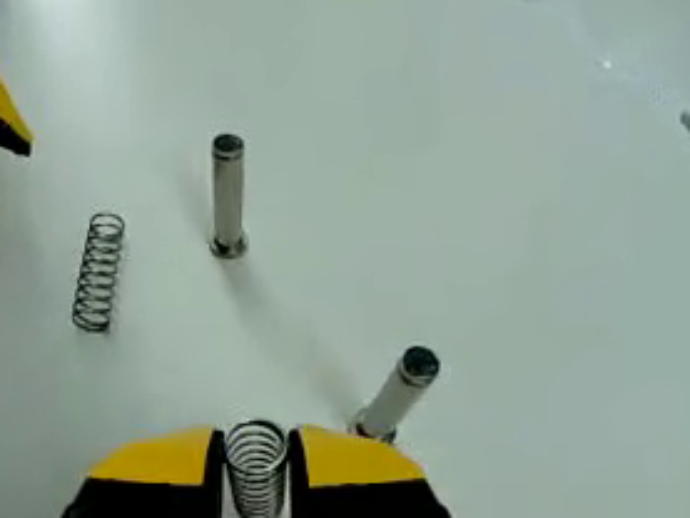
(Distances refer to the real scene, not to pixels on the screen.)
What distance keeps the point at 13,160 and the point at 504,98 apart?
0.309m

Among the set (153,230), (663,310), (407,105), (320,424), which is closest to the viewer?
(320,424)

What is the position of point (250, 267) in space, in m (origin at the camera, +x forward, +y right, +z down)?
(0.222, -0.040, 0.004)

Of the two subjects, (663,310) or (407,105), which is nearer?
(663,310)

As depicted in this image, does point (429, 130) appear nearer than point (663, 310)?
No

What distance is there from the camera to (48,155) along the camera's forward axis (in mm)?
241

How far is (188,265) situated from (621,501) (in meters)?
0.213

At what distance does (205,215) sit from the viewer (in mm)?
235

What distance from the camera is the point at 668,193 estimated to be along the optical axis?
309 mm

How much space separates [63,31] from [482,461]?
0.374 m

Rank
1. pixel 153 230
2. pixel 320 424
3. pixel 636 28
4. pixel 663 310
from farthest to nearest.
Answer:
pixel 636 28
pixel 663 310
pixel 153 230
pixel 320 424

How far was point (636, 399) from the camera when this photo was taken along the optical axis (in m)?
0.211

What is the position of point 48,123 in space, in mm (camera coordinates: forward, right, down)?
(254, -166, -74)

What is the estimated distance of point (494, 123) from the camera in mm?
316

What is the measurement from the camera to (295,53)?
331 mm

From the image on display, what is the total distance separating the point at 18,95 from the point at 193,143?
12.4cm

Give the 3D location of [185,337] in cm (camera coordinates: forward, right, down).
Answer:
(19.7, -6.1, 3.2)

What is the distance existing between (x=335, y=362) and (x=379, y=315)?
3.0 cm

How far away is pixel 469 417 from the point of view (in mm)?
197

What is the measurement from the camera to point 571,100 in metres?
0.354

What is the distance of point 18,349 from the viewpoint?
0.177 meters

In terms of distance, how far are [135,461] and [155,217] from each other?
0.163m

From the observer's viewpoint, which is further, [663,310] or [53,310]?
[663,310]
